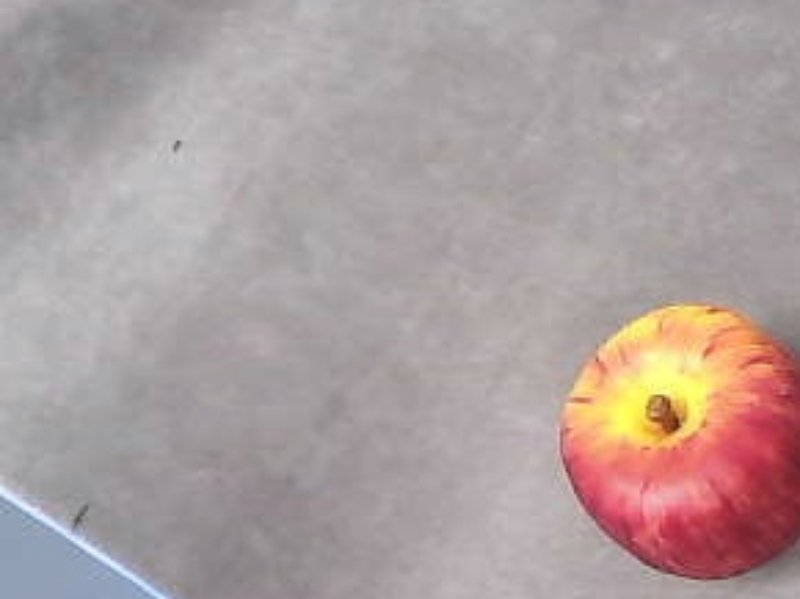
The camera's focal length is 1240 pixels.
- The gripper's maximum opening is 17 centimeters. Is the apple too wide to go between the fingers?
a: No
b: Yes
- a
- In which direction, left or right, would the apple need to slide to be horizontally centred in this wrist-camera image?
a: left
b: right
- a
